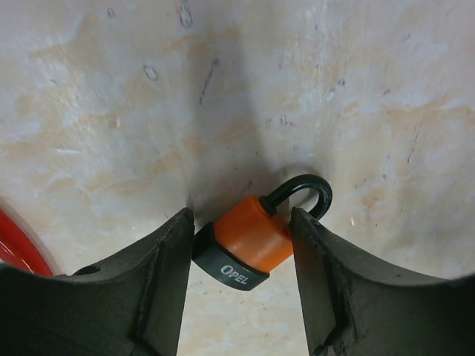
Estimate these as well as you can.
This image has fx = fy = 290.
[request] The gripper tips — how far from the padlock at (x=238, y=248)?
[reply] 0.018m.
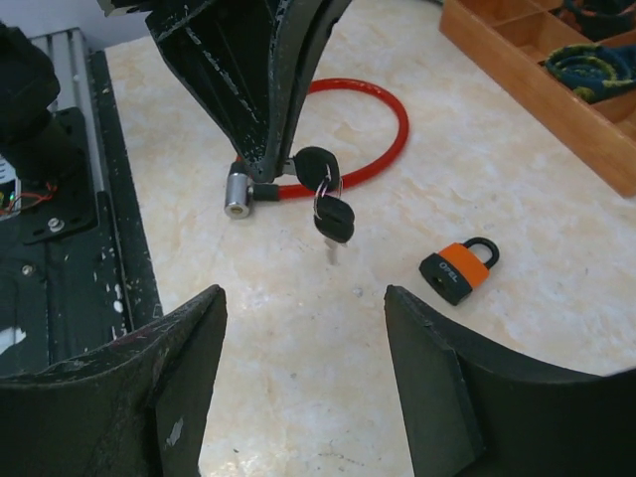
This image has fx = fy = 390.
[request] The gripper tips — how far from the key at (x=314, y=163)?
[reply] 0.064m.
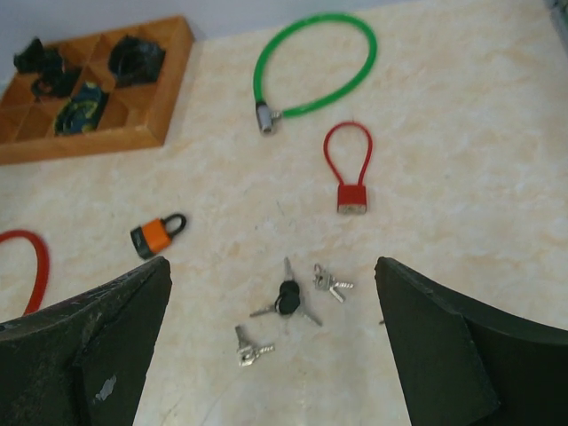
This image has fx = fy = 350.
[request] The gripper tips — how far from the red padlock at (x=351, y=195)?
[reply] 0.272m.
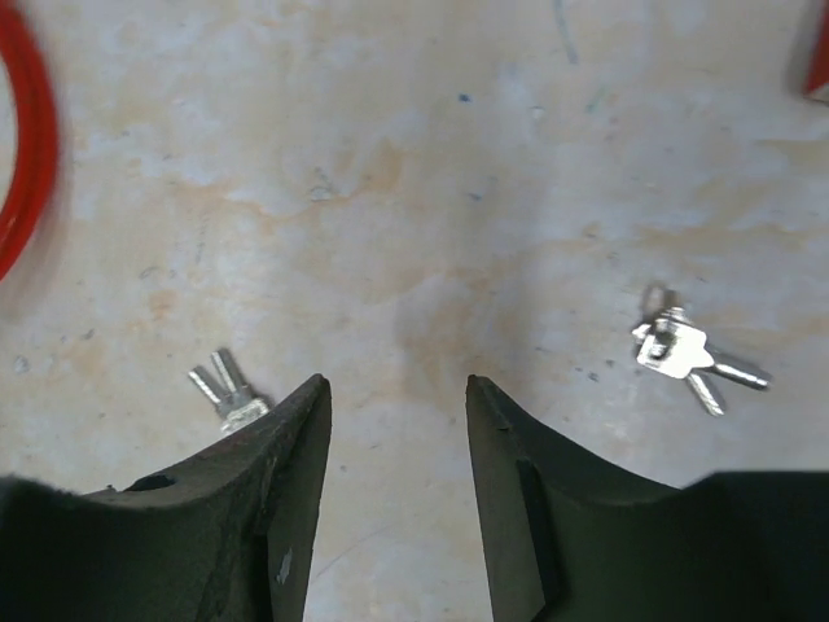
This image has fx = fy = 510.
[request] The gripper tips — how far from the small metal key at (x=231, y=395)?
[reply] 0.100m.
